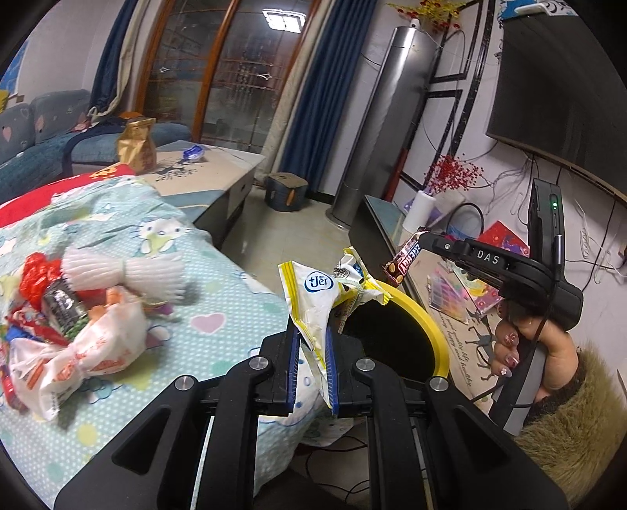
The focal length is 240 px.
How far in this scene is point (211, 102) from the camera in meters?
1.895

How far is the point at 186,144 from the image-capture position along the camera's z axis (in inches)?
53.54

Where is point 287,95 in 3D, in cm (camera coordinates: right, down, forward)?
(-20.2, -130.6, 162.3)

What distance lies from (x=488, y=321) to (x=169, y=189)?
1216 millimetres

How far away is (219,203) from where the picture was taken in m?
0.892

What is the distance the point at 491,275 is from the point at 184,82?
2.780 m

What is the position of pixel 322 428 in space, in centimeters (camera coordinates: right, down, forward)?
(1.5, 24.1, 27.9)

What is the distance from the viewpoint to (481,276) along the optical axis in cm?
17.6

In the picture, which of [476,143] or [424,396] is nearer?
[424,396]

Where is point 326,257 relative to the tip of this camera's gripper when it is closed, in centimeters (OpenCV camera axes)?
(8.8, -3.9, 136.4)

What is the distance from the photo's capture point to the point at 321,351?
0.096 meters

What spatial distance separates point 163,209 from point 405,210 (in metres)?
1.216

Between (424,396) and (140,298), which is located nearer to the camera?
(424,396)

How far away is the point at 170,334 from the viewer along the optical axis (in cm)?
19.6

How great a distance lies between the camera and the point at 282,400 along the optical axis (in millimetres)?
62

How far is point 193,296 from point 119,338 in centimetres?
11.9

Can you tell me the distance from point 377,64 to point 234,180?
1.672 metres

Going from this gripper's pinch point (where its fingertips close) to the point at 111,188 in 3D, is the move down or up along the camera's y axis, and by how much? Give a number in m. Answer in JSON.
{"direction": "up", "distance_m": 0.177}

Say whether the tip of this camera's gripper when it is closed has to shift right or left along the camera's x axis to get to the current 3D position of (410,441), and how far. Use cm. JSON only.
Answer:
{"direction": "right", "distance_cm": 2.4}

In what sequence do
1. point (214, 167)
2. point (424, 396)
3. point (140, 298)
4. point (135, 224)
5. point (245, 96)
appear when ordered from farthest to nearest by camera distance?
point (245, 96), point (214, 167), point (135, 224), point (140, 298), point (424, 396)

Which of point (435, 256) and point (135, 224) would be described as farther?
point (435, 256)

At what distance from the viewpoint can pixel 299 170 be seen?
1.959m

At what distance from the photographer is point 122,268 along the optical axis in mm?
173

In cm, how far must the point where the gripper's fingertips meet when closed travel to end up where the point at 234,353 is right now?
11.8

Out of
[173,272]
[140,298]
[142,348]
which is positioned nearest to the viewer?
[142,348]

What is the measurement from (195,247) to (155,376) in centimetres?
19.4

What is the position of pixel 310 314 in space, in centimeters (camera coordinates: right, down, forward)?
(0.0, 2.5, 10.7)
